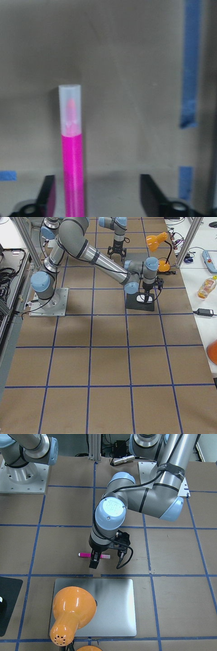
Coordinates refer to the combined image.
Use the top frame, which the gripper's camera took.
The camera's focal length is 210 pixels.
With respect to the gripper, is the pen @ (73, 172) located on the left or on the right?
Left.
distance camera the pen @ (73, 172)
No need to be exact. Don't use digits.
Nineteen centimetres.
